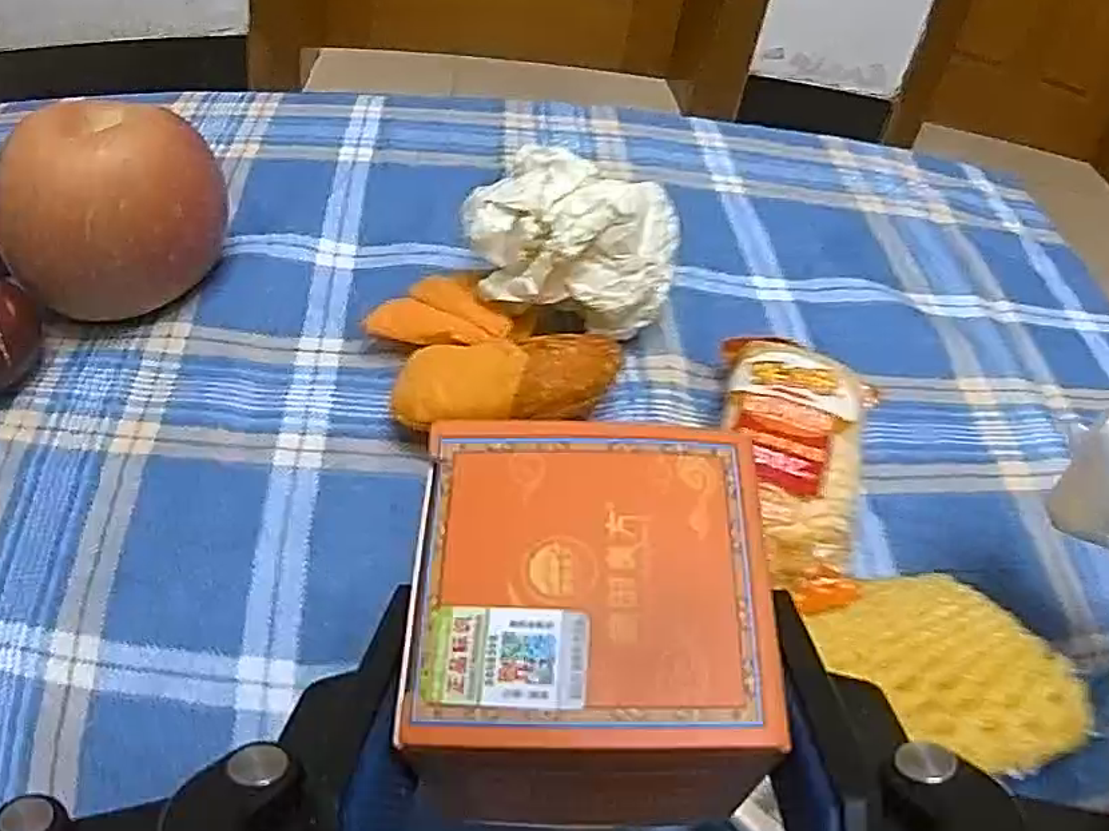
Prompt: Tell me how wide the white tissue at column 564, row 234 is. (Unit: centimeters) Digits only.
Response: 4.1

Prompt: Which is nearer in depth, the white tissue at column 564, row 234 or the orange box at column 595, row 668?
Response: orange box

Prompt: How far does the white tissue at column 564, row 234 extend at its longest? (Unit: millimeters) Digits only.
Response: 62

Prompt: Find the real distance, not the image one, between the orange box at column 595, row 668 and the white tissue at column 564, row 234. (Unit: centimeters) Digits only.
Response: 14.8

